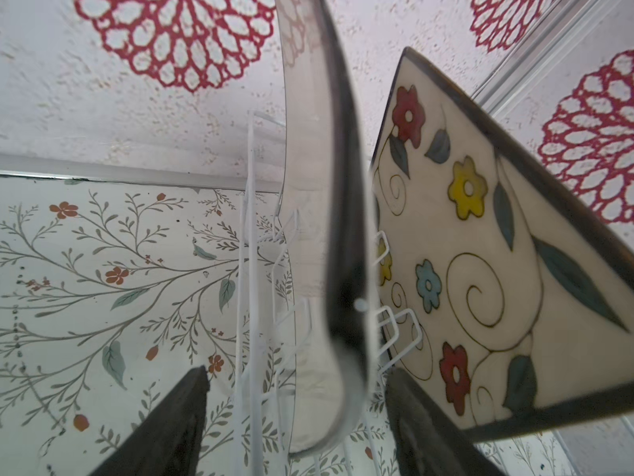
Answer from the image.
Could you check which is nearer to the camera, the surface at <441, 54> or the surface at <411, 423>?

the surface at <411, 423>

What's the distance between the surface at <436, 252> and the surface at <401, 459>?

0.134 metres

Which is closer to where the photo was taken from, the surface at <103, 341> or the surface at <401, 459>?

the surface at <401, 459>

